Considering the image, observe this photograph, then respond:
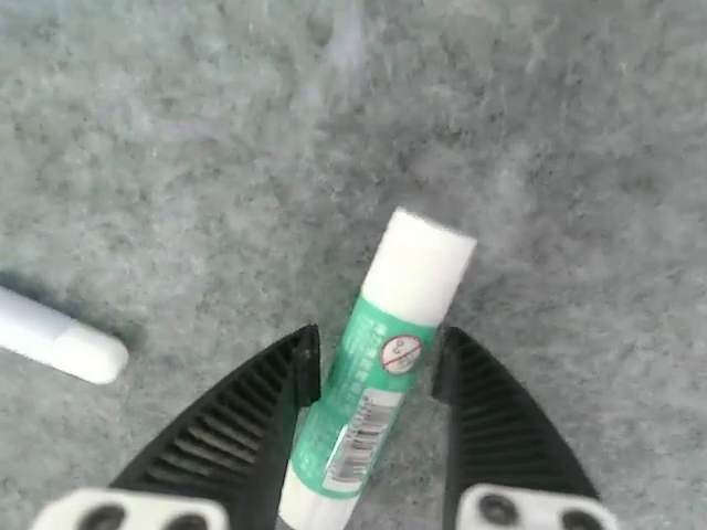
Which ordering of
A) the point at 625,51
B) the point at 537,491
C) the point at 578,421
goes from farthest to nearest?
1. the point at 578,421
2. the point at 625,51
3. the point at 537,491

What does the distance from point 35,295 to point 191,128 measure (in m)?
0.06

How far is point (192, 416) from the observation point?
95mm

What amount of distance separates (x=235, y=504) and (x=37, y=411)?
9.3 centimetres

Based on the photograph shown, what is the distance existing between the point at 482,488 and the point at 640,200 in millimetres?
86

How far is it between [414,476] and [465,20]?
12.2 cm

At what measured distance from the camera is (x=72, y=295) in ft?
0.43

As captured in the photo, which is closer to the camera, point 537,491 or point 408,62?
point 537,491

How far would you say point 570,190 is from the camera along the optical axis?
124 mm

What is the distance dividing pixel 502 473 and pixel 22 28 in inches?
5.47

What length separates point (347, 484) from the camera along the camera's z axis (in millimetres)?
124

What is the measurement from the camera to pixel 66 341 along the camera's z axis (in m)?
0.13

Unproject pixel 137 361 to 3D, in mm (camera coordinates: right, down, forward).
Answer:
(-61, 26, 135)

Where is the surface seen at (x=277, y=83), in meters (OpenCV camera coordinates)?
(-0.020, -0.043, 0.117)

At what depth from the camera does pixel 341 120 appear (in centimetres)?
11.9

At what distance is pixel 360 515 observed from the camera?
0.491 ft

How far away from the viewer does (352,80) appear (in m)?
0.12

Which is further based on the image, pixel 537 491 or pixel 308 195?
pixel 308 195

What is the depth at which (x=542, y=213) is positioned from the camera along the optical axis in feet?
0.41

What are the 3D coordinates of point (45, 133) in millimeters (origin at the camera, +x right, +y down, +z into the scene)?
(-76, -32, 119)

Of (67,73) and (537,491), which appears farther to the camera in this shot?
(67,73)

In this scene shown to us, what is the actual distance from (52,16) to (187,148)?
0.135 feet

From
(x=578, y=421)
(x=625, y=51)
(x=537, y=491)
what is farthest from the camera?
(x=578, y=421)
